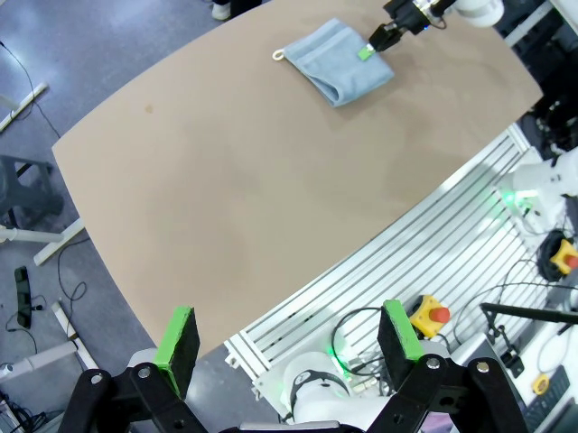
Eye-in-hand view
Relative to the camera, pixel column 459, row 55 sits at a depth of 690mm.
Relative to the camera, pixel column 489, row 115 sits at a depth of 676mm.
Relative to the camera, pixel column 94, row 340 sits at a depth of 1428mm.
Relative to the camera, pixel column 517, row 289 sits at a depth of 774mm.
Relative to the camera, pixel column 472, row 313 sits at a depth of 765mm.
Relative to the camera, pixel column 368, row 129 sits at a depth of 657mm.
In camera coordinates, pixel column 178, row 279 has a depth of 614mm.
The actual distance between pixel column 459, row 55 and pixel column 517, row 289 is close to 669mm.
